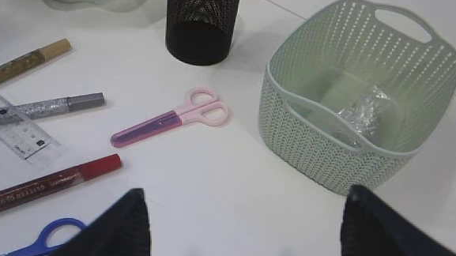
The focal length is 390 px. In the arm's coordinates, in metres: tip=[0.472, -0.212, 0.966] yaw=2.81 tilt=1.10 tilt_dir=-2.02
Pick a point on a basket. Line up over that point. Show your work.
Basket: pixel (360, 100)
Where the gripper would land: below the picture
Error right in the picture ≈ 0.169 m
Error up in the picture ≈ 0.206 m
Picture right, in the arm's axes = (cos(yaw), sin(yaw)) = (cos(2.81), sin(2.81)) = (-0.946, 0.326)
Picture up, in the arm's axes = (-sin(yaw), cos(yaw)) = (-0.326, -0.946)
Move = error right * picture right + error up * picture up = 0.169 * (-0.946, 0.326) + 0.206 * (-0.326, -0.946) = (-0.227, -0.140) m
New position = tip + move = (0.472, -0.212) + (-0.227, -0.140) = (0.245, -0.352) m
Distance to move = sqrt((-0.227)^2 + (-0.140)^2) = 0.267 m
Lined up before the move (within 0.02 m)? 0.267 >= 0.02, so no
